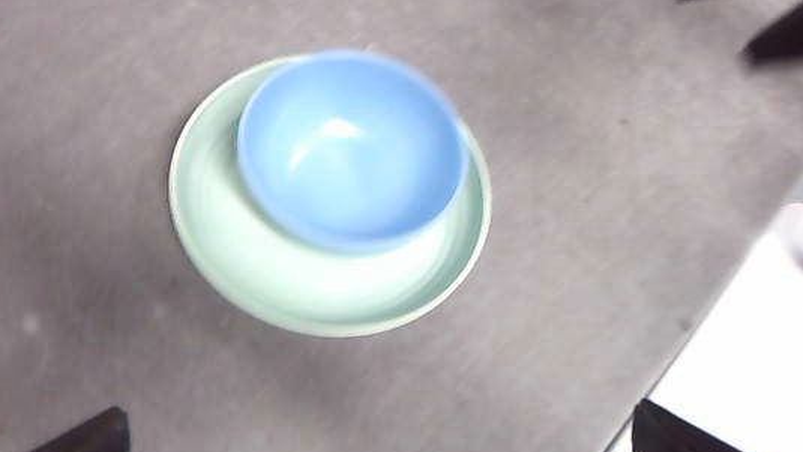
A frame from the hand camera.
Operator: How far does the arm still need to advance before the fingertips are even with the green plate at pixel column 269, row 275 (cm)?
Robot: ~27.8 cm
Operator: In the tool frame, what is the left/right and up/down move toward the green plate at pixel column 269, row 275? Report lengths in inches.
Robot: left 2.8 in, down 3.3 in
